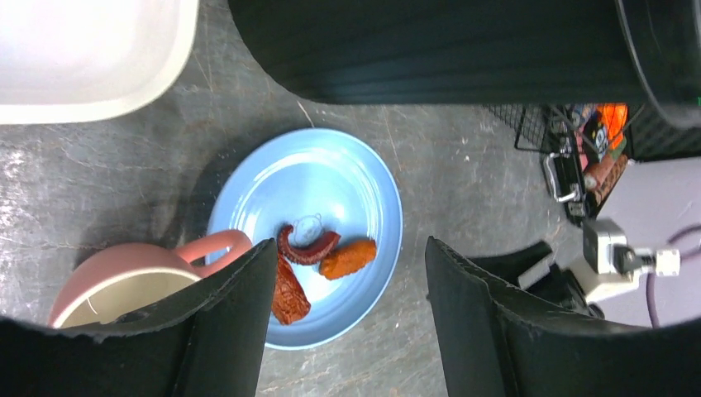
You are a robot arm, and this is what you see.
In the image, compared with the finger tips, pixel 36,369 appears lower.
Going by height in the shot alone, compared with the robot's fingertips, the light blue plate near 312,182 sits higher.
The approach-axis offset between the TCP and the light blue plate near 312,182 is 144 mm.
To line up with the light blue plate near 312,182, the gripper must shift left.
